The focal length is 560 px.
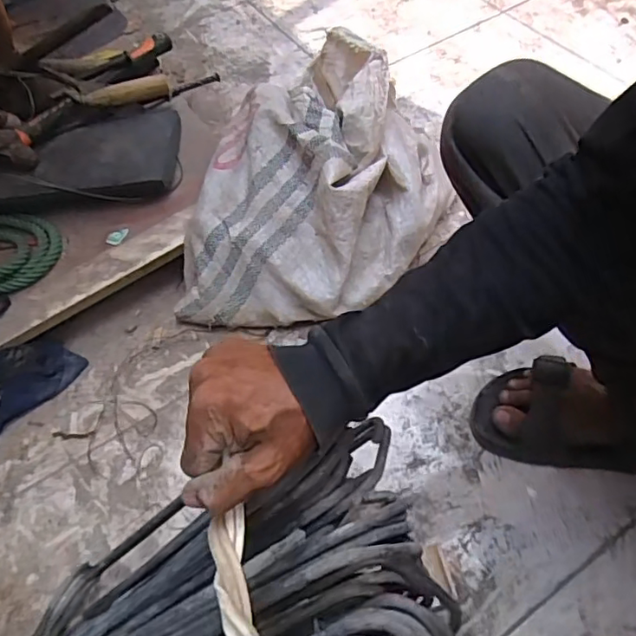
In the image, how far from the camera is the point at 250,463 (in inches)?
12.70

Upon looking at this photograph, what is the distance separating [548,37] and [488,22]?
12.8cm

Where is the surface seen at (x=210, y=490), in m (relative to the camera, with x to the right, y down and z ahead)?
(-0.058, 0.093, 0.324)

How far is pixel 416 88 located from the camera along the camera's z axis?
97.3 cm

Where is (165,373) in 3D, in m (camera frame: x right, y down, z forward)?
(-0.196, 0.066, 0.739)

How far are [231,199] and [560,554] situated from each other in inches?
21.58

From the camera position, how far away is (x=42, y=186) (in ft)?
2.464

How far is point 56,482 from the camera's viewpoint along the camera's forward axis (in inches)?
26.81

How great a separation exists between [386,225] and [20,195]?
49.7cm

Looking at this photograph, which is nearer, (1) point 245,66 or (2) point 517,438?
(2) point 517,438

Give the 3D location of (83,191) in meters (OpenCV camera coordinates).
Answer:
(-0.315, -0.174, 0.747)

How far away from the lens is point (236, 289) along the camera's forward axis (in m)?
0.723

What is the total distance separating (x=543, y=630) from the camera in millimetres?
564

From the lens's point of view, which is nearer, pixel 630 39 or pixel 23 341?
pixel 23 341

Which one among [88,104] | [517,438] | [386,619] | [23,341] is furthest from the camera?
[88,104]

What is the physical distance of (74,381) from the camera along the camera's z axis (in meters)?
0.740

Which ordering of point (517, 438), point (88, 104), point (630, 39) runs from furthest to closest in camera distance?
point (630, 39) → point (88, 104) → point (517, 438)

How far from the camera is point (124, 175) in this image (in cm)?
74.6

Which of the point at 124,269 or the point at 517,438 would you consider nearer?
the point at 517,438

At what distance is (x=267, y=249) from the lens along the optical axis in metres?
0.702

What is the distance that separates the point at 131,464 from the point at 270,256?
292mm

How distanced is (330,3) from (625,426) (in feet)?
3.315

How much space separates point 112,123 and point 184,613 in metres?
0.682
